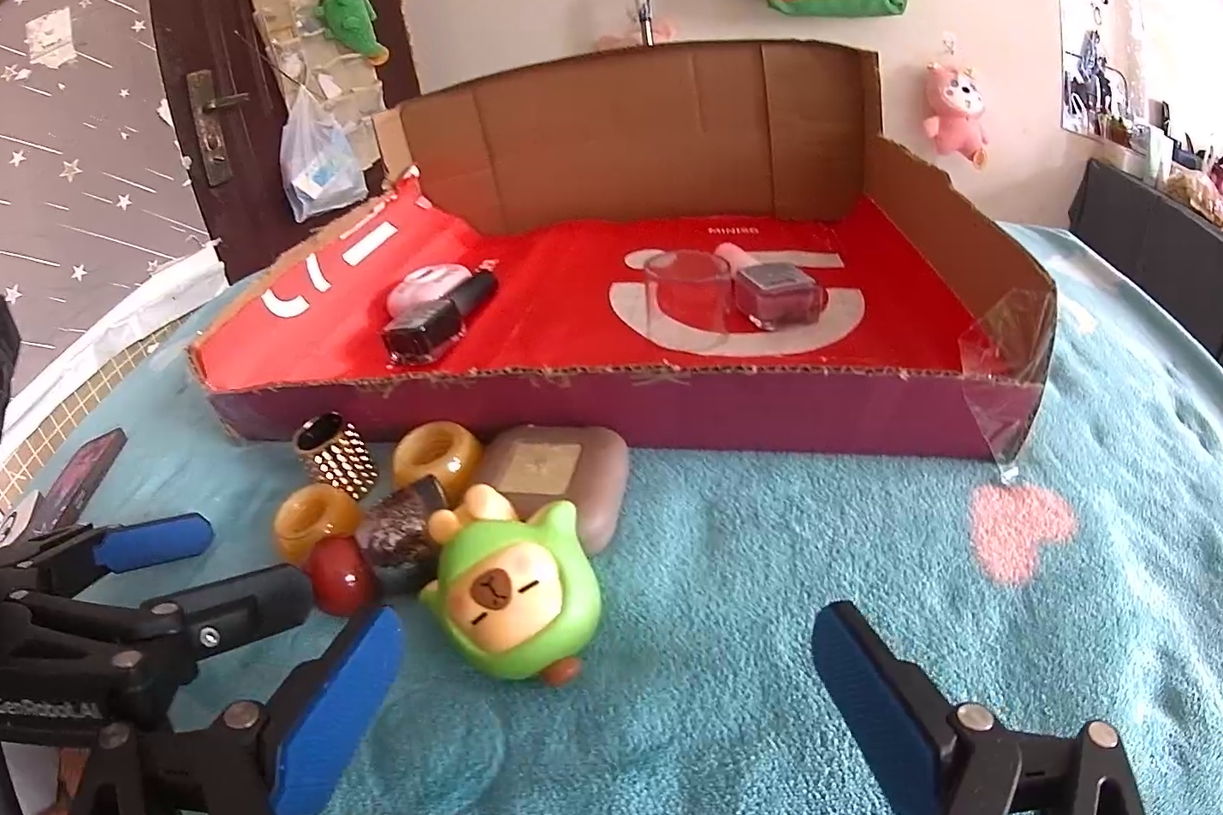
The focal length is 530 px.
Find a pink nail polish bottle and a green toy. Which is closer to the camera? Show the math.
Pink nail polish bottle: at (776, 296), depth ≈ 22.0 cm
Green toy: at (515, 597), depth ≈ 11.4 cm
Compare the depths: 11.4 < 22.0
Closer to the camera: green toy
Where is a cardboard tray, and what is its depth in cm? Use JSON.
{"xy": [677, 130], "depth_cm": 31.7}
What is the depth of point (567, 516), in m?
0.132
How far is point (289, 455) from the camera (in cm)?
22.0
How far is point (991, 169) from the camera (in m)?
0.890
